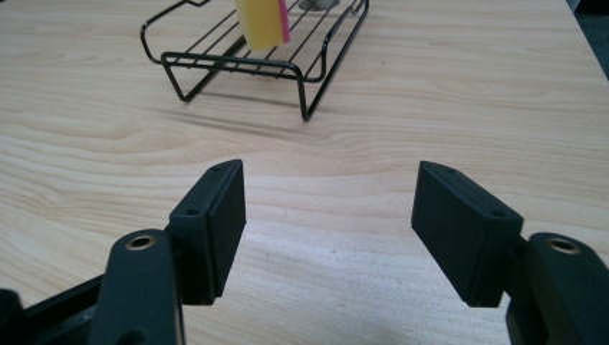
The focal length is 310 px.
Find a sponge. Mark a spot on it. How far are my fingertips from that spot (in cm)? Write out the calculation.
Where the fingertips would meet: pixel (328, 190), depth: about 11.2 cm
Sponge: pixel (260, 23), depth: about 21.5 cm
Ahead = object depth - fingertip depth = 21.5 - 11.2 = 10.3 cm
Right of the fingertips: about -3.9 cm
Down from the fingertips: about -10.9 cm
Total distance = sqrt(ahead^2 + right^2 + down^2) = sqrt(10.3^2 + (-3.9)^2 + (-10.9)^2) = 15.5 cm
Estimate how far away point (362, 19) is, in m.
0.318
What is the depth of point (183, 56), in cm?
21.4
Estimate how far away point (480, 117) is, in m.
0.208
